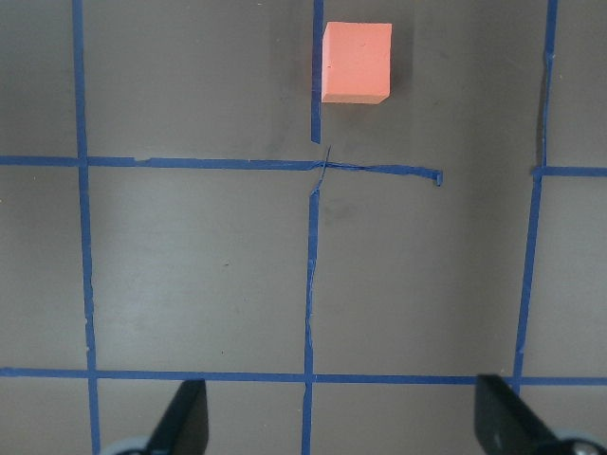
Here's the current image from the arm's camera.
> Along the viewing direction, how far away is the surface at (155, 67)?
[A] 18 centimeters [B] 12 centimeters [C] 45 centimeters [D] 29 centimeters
[C] 45 centimeters
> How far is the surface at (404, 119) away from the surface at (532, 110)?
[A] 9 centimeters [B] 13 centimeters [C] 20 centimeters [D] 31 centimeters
[B] 13 centimeters
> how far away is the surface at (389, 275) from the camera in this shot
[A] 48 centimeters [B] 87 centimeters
[A] 48 centimeters
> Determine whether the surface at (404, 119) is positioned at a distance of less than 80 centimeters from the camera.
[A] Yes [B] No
[A] Yes
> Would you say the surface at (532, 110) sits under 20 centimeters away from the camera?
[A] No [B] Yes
[A] No
